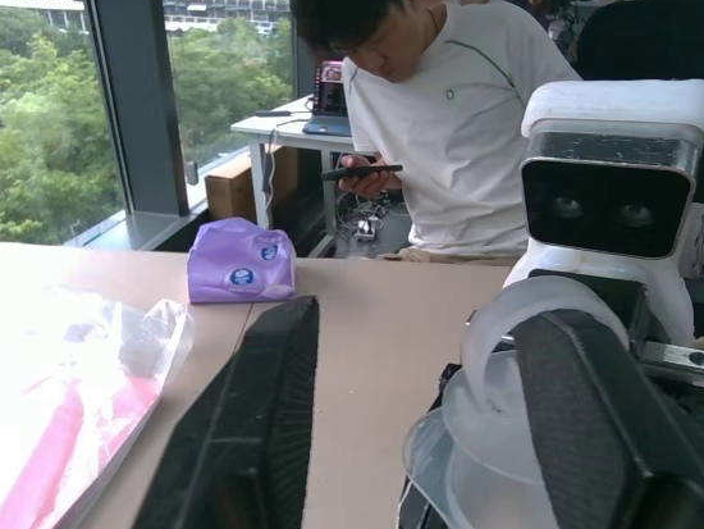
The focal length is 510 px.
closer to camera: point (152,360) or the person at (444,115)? point (152,360)
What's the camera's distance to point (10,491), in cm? 31.7 cm
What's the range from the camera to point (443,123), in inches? 35.8 in
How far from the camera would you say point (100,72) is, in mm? 1182 mm
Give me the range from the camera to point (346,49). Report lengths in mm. 853 mm
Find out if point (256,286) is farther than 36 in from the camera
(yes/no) no
